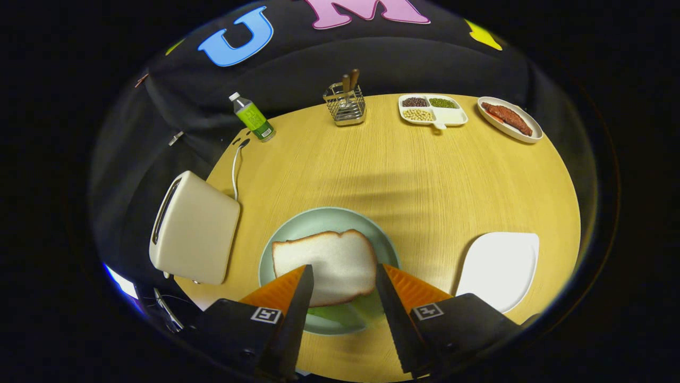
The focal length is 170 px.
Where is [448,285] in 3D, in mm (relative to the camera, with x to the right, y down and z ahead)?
(133, 128, 167)

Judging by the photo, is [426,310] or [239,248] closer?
[426,310]

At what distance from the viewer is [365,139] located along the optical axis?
1.165ft

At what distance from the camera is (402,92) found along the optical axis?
0.452 meters

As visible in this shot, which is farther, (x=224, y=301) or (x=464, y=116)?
(x=464, y=116)

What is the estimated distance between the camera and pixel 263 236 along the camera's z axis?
0.977 feet

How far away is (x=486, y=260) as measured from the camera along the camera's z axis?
0.514 feet

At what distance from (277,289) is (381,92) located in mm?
627

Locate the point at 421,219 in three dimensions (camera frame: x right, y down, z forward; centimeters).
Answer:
(10.8, 3.4, 23.0)

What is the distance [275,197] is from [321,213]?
14.1cm

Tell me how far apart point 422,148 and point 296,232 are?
27.8cm

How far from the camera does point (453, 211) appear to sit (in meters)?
0.217

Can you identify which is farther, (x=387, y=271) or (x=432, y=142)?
(x=432, y=142)

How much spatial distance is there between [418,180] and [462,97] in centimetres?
39.8

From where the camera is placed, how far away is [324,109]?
19.49 inches

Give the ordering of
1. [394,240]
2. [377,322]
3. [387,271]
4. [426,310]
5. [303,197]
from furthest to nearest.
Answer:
[303,197]
[394,240]
[377,322]
[387,271]
[426,310]

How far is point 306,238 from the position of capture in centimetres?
22.8

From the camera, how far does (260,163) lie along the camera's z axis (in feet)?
1.428

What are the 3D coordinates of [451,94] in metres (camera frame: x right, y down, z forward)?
(0.323, -0.359, 0.360)

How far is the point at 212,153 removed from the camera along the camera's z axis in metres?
0.764

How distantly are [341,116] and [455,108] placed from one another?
0.924 ft

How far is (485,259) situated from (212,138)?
3.947 feet

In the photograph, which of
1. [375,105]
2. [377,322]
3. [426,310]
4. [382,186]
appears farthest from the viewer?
[375,105]
